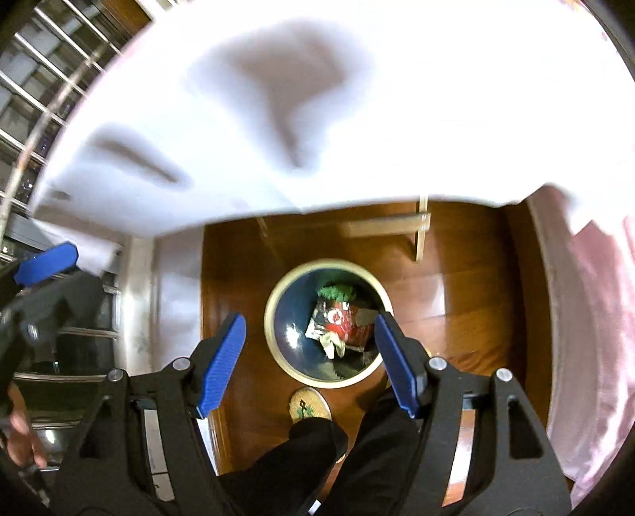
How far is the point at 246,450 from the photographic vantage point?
59.8 cm

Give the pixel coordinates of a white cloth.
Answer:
(357, 99)

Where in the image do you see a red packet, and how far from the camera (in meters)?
(337, 322), 0.543 meters

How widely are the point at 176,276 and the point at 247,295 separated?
0.220 meters

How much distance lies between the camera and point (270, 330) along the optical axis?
0.434 metres

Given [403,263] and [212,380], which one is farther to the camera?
[403,263]

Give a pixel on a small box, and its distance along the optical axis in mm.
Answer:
[365, 316], 536 mm

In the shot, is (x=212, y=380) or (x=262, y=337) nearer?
(x=212, y=380)

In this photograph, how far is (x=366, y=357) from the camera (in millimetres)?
513

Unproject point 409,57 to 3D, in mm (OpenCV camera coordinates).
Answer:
(33, -64, 58)

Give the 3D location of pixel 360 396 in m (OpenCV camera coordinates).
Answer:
(0.130, 0.376, 0.559)

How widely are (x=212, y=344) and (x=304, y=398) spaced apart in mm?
585

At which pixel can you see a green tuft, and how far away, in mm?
(337, 292), 549 mm

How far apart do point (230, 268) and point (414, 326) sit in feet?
1.861

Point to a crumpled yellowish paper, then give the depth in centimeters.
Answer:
(331,343), 53.8 centimeters

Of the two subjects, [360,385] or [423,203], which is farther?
[360,385]

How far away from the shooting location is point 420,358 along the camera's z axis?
8.3 centimetres

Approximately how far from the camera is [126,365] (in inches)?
17.34

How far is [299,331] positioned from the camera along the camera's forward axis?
1.760 ft

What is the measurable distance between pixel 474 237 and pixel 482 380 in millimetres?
656

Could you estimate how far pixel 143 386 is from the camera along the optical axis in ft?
0.215

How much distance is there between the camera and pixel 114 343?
0.456 metres
